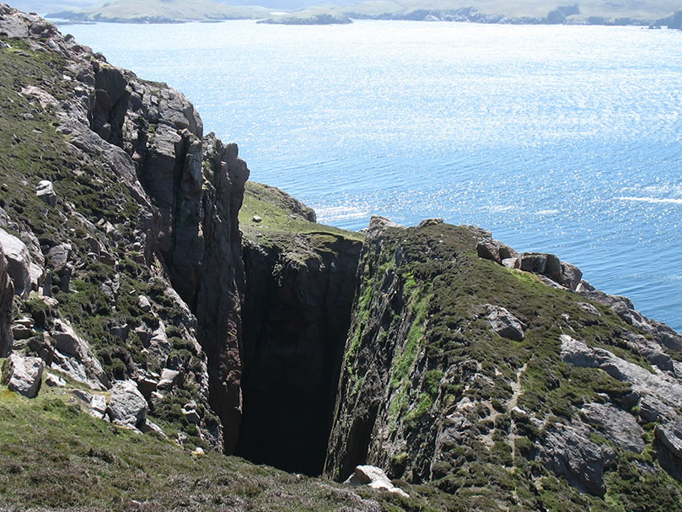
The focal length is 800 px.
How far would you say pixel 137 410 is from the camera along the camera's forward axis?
28.9m

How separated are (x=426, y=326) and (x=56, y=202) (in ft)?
71.0

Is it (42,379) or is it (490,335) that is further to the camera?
(490,335)

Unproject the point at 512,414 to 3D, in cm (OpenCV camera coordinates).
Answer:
(699, 644, 3287)

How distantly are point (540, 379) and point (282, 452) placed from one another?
30.9 metres

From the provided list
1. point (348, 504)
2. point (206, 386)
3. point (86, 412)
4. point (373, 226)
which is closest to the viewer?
point (348, 504)

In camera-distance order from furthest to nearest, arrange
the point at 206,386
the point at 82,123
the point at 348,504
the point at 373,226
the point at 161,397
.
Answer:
the point at 373,226, the point at 82,123, the point at 206,386, the point at 161,397, the point at 348,504

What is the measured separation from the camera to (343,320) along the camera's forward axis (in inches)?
2740

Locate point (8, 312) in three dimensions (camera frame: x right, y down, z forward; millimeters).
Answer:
(-12139, 2066, 29099)

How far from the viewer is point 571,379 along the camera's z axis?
36.6m

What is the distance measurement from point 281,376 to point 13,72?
32.1 m

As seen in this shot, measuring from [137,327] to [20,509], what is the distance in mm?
22780

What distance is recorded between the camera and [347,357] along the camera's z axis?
187 ft

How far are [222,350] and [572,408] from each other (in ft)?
99.2

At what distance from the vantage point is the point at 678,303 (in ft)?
250

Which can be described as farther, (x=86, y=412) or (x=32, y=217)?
(x=32, y=217)

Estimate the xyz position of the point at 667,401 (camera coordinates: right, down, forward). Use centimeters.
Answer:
(1423, 633, 3545)

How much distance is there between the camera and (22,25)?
7244 cm

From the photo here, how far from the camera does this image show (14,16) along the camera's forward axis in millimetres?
74655

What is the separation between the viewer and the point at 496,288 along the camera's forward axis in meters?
45.6

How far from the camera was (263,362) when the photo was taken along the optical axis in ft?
223

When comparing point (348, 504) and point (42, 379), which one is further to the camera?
point (42, 379)

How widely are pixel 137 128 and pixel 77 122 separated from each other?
5.49m
